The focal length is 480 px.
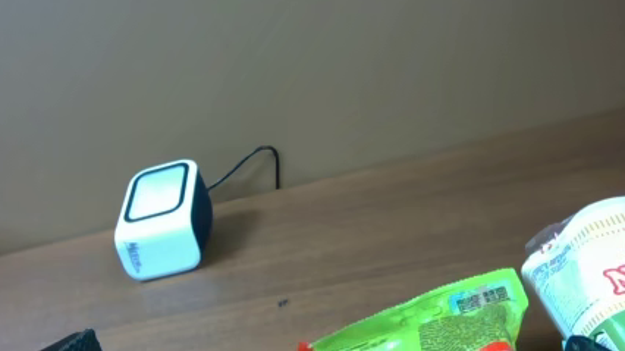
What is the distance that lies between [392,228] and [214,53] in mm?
305

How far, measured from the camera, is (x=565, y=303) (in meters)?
0.256

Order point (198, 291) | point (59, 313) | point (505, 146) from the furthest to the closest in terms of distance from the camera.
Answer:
1. point (505, 146)
2. point (59, 313)
3. point (198, 291)

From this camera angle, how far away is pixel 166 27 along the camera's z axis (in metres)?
0.580

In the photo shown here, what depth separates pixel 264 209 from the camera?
61.1 centimetres

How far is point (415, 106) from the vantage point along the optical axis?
0.601 metres

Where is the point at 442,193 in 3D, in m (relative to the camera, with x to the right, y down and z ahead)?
(0.143, 0.019, 0.518)

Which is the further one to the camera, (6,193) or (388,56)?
(6,193)

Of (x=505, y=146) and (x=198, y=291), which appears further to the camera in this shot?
(x=505, y=146)

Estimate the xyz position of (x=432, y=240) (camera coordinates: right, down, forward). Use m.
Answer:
(0.114, 0.061, 0.447)

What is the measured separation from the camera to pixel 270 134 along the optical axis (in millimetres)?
629

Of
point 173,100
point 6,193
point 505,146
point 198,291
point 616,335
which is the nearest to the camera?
point 616,335

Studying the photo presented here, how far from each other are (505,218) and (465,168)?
0.397ft

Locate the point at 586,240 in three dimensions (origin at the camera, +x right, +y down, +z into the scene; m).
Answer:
(0.157, 0.037, 0.265)

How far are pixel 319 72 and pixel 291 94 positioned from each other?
45mm

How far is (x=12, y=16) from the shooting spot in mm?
586

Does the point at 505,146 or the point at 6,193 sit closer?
the point at 505,146

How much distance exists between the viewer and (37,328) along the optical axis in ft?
1.663

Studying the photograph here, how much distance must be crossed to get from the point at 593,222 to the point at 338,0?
39.1 cm

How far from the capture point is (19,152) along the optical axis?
26.06 inches

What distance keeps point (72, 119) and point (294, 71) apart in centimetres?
30.2

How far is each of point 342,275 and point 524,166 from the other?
9.65 inches

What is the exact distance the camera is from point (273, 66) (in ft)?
1.943
